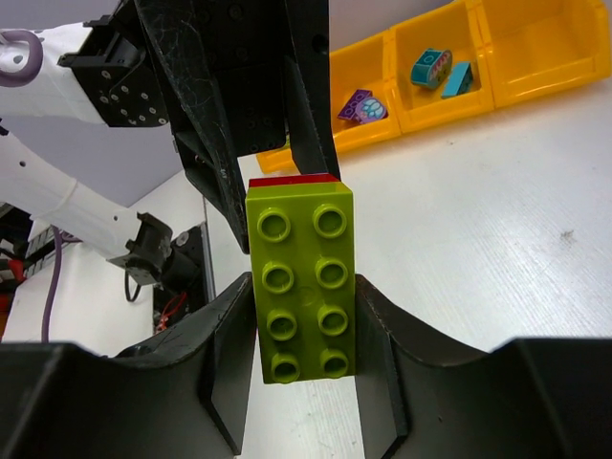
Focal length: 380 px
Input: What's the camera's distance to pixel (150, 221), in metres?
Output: 0.542 m
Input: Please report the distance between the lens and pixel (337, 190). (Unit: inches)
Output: 4.5 in
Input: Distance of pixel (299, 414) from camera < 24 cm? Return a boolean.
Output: false
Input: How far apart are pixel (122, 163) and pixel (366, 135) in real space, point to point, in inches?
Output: 20.4 in
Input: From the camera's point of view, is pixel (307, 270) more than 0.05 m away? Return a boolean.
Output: true
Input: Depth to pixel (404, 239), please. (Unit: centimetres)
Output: 47.5 cm
